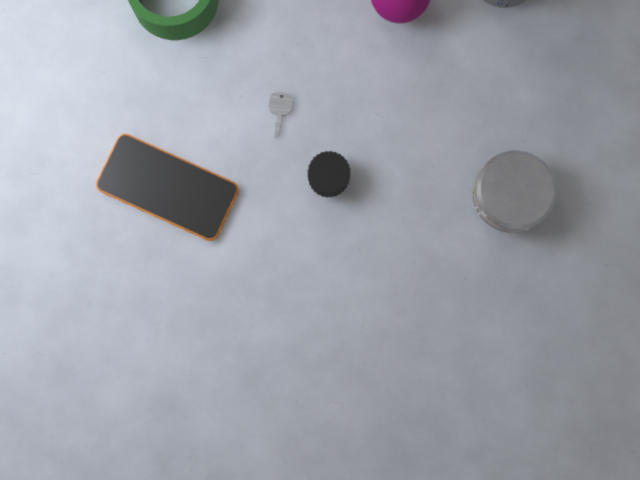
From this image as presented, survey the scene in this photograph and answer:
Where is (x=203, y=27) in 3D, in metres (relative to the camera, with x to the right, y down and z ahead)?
(-0.128, -0.234, 1.084)

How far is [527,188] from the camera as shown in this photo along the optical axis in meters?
1.035

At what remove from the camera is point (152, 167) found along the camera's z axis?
106.2 centimetres

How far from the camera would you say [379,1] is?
1044 millimetres

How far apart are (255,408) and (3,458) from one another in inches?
10.56

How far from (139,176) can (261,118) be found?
0.147 metres

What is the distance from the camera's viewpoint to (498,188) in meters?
1.035

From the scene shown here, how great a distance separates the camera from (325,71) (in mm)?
1085

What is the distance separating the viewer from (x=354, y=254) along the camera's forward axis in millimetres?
1060

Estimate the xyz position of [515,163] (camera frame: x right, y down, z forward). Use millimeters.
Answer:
(206, -81, 1038)

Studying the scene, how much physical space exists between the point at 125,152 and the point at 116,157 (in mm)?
11

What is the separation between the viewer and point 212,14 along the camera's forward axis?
1.081 meters

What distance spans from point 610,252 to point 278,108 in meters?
0.392

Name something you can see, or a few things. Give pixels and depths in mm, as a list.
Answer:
- cap [328,174]: 1042 mm
- key [280,107]: 1076 mm

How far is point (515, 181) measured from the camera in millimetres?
1036
